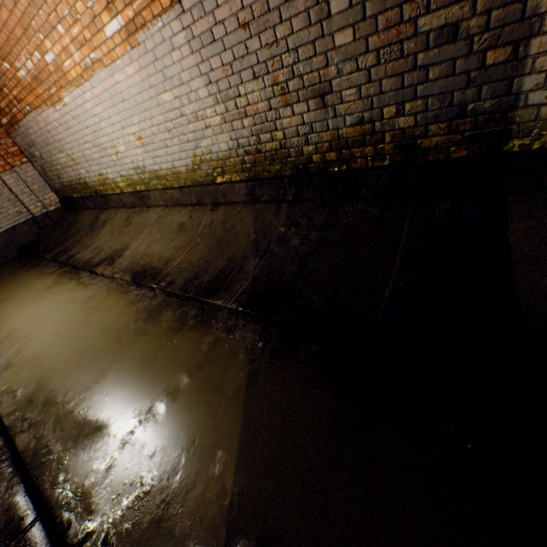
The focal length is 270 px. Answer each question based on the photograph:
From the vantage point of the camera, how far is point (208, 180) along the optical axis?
373cm

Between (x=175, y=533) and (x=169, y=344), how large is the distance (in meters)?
1.37

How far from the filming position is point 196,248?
3.47m

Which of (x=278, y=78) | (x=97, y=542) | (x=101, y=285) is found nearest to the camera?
(x=97, y=542)

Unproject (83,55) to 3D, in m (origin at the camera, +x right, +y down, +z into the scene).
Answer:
(-2.39, -2.74, 3.43)

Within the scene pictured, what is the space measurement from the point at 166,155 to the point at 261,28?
2.18 m

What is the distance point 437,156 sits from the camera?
217 cm

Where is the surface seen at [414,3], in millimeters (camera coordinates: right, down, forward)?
(884, -1685, 1709)

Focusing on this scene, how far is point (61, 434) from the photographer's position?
6.70 feet

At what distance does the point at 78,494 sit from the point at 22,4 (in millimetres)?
5244

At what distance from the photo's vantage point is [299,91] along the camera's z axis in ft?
7.84

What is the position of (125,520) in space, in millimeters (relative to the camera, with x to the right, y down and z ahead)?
(-796, 1324, 1469)

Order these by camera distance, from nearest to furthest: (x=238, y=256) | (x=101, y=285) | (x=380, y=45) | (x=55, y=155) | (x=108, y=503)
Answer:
(x=108, y=503), (x=380, y=45), (x=238, y=256), (x=101, y=285), (x=55, y=155)

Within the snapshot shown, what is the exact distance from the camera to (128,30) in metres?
2.87

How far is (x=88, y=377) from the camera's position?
2.45 metres

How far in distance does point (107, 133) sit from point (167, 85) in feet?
6.03

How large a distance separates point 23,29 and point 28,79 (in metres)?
0.98

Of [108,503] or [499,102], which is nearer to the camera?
[108,503]

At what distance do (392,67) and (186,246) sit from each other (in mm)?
2812

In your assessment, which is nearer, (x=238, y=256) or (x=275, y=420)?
(x=275, y=420)

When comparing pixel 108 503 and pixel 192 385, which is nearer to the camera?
pixel 108 503

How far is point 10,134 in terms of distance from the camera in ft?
20.2

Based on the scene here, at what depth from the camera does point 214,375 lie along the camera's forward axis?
6.73 feet
